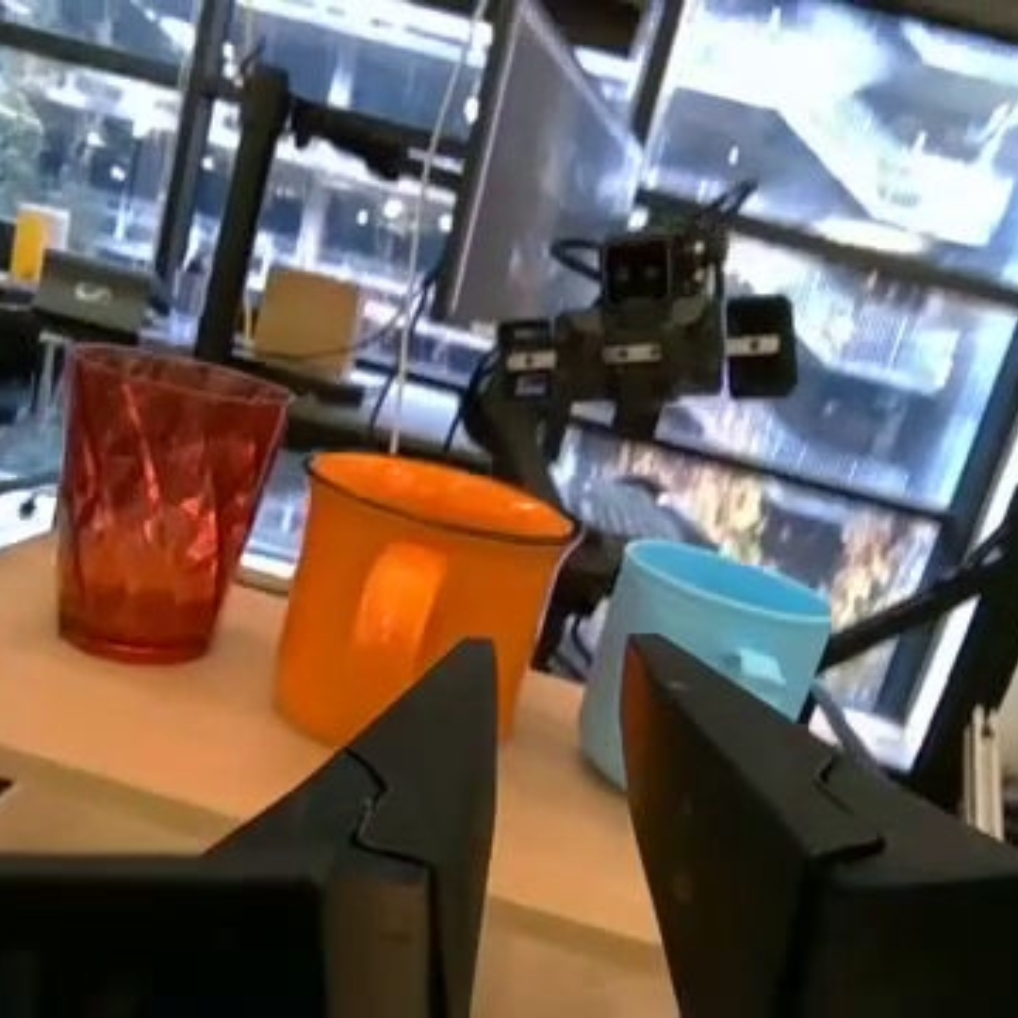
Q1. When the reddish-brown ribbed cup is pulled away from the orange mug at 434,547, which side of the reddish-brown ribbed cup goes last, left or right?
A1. right

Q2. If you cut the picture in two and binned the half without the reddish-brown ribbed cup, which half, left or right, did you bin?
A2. right

